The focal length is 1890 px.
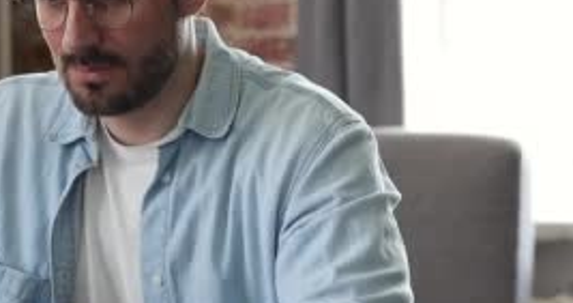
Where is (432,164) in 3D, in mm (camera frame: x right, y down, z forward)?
(293, 26, 3817)

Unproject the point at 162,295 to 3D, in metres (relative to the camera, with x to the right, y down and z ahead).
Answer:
(-0.15, 0.17, 2.20)

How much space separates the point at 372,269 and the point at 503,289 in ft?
5.93

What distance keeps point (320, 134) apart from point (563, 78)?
2.67m

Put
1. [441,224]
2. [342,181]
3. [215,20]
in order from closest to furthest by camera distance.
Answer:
[342,181] < [441,224] < [215,20]

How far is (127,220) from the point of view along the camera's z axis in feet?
7.45

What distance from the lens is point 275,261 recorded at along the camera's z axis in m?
2.16

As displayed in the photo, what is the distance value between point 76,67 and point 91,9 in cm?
7

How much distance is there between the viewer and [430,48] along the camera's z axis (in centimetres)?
474

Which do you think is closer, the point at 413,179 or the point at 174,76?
the point at 174,76

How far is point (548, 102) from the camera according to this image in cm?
475

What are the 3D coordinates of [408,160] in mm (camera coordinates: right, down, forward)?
(247, 17, 3831)

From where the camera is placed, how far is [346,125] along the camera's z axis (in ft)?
7.13

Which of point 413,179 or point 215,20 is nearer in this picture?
point 413,179

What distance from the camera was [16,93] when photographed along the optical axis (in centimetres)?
237

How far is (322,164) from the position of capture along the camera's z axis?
2126 millimetres

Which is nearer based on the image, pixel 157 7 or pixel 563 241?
pixel 157 7

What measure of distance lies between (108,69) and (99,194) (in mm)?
196

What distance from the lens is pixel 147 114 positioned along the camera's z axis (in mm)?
2268

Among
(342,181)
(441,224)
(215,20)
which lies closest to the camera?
(342,181)

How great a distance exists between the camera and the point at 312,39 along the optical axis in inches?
176

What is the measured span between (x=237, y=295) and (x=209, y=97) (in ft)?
0.79

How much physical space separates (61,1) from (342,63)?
7.75 ft
